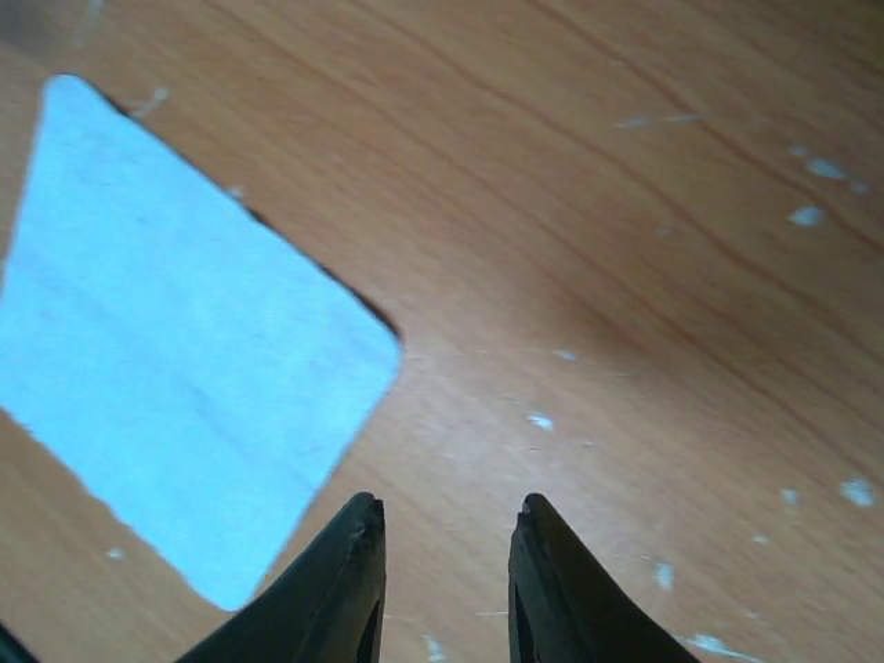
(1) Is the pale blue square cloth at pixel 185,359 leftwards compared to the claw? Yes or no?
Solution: yes
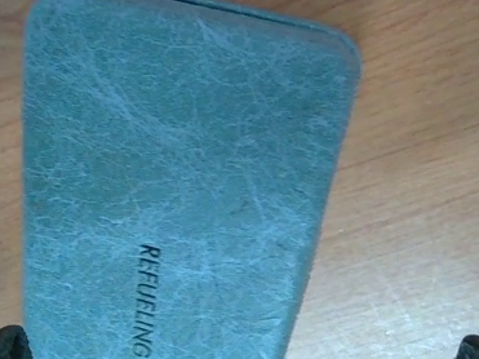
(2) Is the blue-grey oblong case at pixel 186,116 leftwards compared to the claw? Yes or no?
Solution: yes
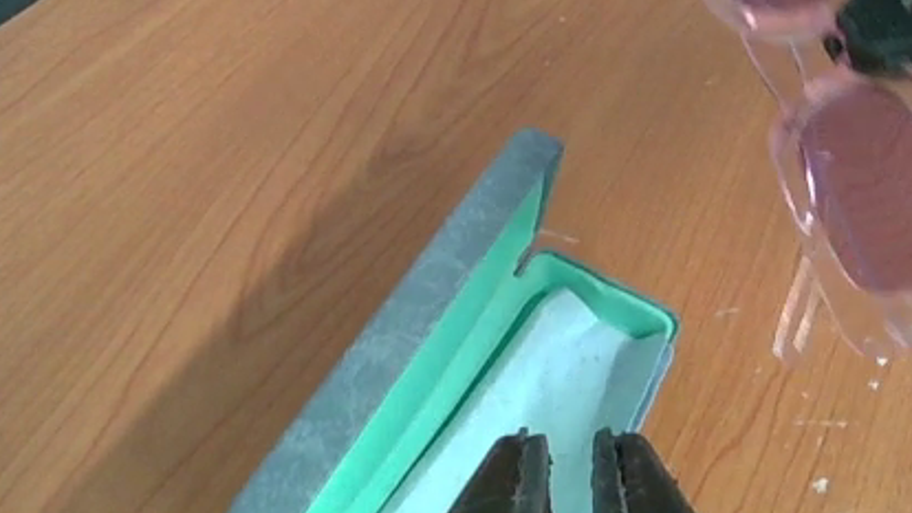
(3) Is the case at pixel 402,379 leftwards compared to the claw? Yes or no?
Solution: yes
